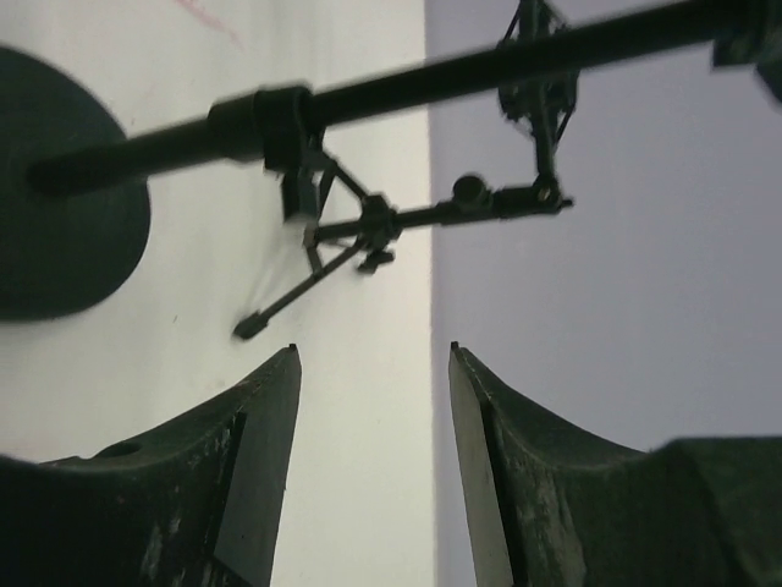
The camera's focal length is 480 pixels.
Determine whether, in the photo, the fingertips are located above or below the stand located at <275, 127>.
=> Below.
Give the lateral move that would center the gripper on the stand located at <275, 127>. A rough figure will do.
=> Left: 31 mm.
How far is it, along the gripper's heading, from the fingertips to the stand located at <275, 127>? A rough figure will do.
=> ~57 mm.
